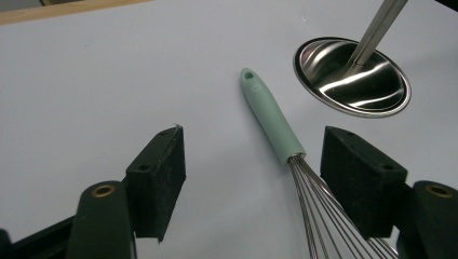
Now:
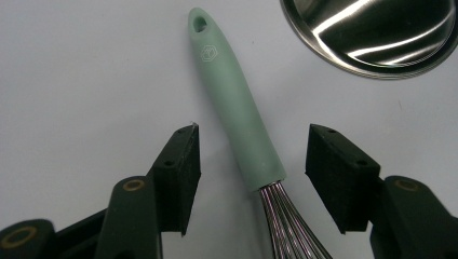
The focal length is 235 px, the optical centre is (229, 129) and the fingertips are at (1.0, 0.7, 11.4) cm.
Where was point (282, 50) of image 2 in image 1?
[298, 97]
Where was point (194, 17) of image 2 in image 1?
[245, 72]
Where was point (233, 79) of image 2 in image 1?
[271, 101]
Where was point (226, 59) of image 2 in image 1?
[266, 92]
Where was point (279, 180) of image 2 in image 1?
[301, 153]
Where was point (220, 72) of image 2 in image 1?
[263, 97]
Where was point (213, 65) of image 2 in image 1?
[258, 93]
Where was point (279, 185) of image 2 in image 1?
[301, 157]
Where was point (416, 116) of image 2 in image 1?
[390, 140]
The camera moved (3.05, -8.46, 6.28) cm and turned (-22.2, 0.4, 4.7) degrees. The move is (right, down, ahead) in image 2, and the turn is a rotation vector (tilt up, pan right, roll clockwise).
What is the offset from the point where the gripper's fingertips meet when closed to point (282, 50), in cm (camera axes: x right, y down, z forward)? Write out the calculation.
Same point in image 1: (298, 97)
Lens distortion: small
With the camera's turn undone = (298, 97) rotated by (22.2, -0.4, -4.7) degrees = (299, -13)
Shift in y = -13 - 50 = -63 px
Pixels from centre = -13 - 129 = -142 px
Depth = (focal length * move down - pixels from centre * move ahead) / shift = (235 * (-8.46) - (-142) * 6.28) / (-63) = (-1988.1 - (-891.76)) / (-63) = -1096.34 / (-63) = 17.4 cm
Right of the camera = (x - centre x) * depth / focal length = (282 - 229) * 17.4 / 235 = 3.9 cm
Down from the camera = (y - centre y) * depth / focal length = (50 - 129) * 17.4 / 235 = -5.8 cm
Offset = (right, down, depth) - fingertips = (3.9, -5.8, 17.4) - (1.0, 0.7, 11.4) = (2.9, -6.5, 6.0) cm
If I closed now, would that point be between the fingertips? no
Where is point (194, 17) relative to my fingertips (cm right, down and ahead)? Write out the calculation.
Same point in image 1: (245, 72)
Lens distortion: small
With the camera's turn undone = (245, 72) rotated by (22.2, -0.4, -4.7) degrees = (236, -42)
Shift in y = -42 - 17 = -59 px
Pixels from centre = -42 - 129 = -171 px
Depth = (focal length * move down - pixels from centre * move ahead) / shift = (235 * (-8.46) - (-171) * 6.28) / (-59) = (-1988.1 - (-1073.88)) / (-59) = -914.22 / (-59) = 15.5 cm
Right of the camera = (x - centre x) * depth / focal length = (194 - 229) * 15.5 / 235 = -2.3 cm
Down from the camera = (y - centre y) * depth / focal length = (17 - 129) * 15.5 / 235 = -7.4 cm
Offset = (right, down, depth) - fingertips = (-2.3, -7.4, 15.5) - (1.0, 0.7, 11.4) = (-3.3, -8.1, 4.1) cm
If I closed now, would that point be between the fingertips? no
